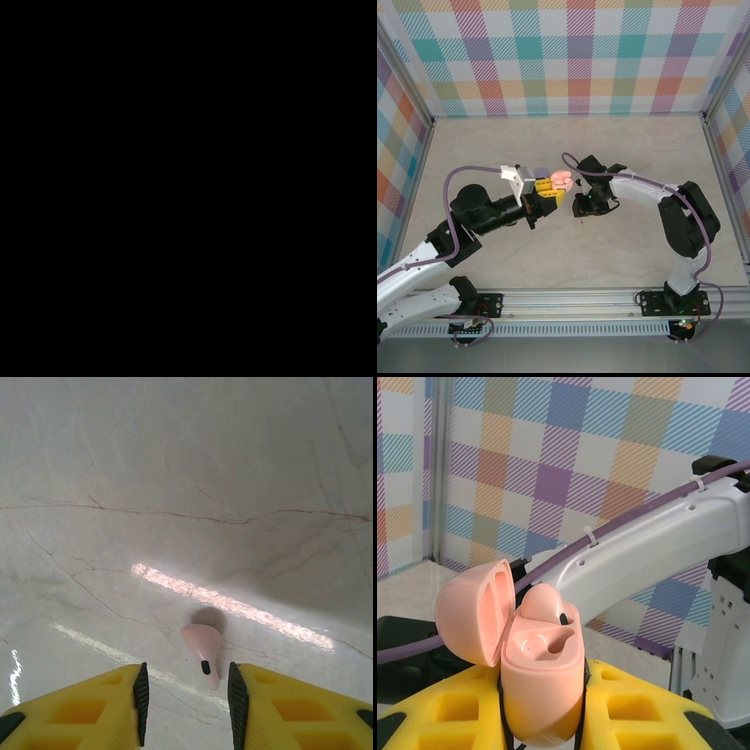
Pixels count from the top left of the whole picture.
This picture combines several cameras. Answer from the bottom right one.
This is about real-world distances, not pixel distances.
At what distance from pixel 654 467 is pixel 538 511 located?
29.6 cm

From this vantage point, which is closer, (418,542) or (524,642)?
(524,642)

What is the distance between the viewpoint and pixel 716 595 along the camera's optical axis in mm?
334

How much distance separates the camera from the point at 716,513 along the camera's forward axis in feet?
0.761

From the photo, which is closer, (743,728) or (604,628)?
(743,728)

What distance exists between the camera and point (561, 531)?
2.562ft

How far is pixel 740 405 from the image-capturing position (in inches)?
22.64

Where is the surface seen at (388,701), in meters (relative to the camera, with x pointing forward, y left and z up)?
(0.227, 0.136, -0.108)

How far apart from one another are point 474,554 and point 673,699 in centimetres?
89.1

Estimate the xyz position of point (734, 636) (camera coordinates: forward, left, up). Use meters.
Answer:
(0.322, -0.174, -0.074)

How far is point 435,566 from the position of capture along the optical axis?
860 millimetres

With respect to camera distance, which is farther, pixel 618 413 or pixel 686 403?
pixel 618 413

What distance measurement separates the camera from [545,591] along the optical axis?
90mm

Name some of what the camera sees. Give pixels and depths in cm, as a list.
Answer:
- pink charging case [540, 684]: 6.3 cm

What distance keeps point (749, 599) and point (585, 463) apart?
50.9 centimetres

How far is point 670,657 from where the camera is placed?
2.427ft

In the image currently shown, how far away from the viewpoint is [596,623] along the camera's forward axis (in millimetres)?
824

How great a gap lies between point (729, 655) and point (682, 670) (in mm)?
386
